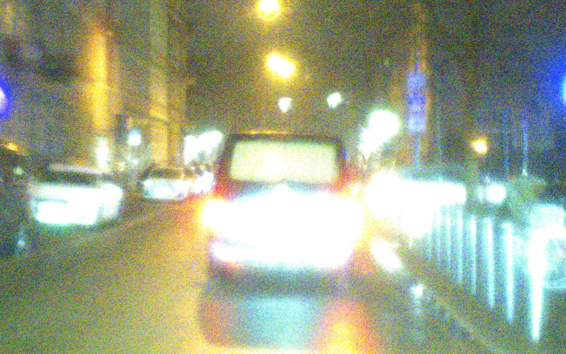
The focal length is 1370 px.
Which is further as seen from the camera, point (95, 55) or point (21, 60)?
point (95, 55)

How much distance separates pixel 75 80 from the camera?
163 feet

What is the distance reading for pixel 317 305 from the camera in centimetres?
1624

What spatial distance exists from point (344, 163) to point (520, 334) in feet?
14.6

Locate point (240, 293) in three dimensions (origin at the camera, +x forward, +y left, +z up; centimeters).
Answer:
(1649, 51, -139)

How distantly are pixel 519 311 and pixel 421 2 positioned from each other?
65.9ft

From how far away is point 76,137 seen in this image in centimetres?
5444

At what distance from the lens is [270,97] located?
16.4 metres

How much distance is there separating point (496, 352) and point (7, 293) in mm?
6845

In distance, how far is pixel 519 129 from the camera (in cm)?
5682

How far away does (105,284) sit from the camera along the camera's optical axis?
1727 centimetres

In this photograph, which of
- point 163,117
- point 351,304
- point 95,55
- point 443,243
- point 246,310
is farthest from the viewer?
point 163,117

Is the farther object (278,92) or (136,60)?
(136,60)

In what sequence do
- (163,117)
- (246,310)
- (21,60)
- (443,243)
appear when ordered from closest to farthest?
(246,310), (443,243), (21,60), (163,117)

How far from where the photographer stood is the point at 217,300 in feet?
50.3

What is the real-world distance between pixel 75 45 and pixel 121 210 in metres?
21.5

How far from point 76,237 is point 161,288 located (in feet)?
50.1

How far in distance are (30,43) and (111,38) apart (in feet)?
64.3

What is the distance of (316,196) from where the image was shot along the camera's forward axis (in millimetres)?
16412

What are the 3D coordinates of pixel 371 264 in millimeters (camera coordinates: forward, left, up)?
(16306, -1052, -1032)

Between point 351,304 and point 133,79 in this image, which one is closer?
point 351,304

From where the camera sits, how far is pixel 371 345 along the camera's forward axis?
463 inches

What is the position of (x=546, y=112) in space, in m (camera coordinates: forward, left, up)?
(56.53, -10.87, 2.66)
